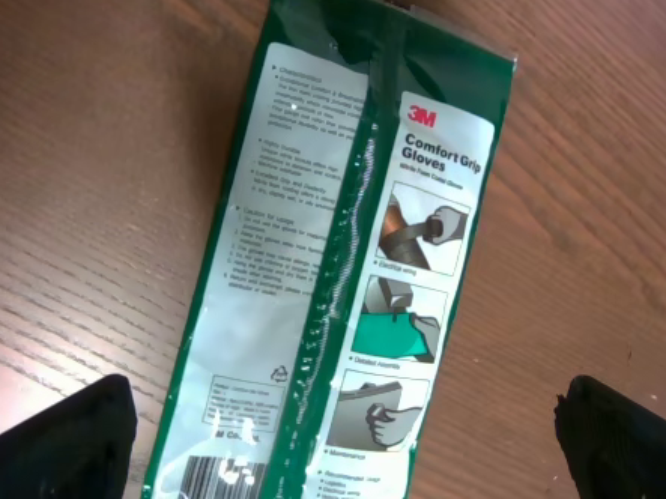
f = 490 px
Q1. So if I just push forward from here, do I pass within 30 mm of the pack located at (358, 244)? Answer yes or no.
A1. No

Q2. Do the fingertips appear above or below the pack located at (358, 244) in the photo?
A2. Below

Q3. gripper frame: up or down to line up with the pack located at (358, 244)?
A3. Down

